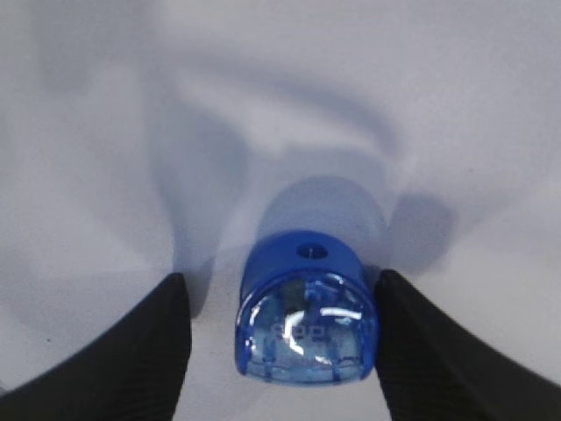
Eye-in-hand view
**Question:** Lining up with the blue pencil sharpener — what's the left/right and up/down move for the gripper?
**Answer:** right 0.7 centimetres, then down 0.0 centimetres

